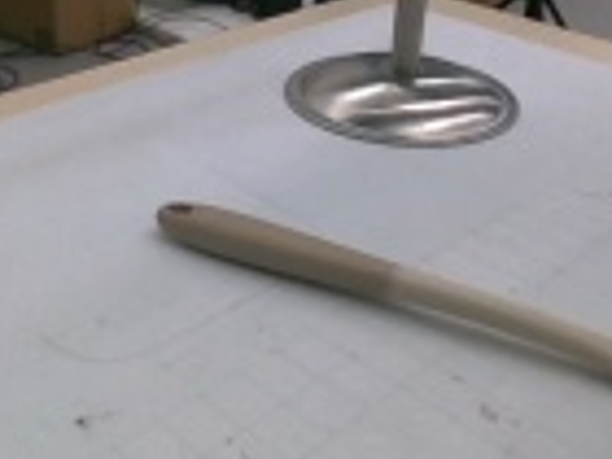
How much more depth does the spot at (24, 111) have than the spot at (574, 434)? Approximately 21.6 centimeters
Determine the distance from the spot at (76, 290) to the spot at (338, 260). Approximately 11.3 centimeters
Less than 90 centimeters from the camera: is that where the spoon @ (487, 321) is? Yep
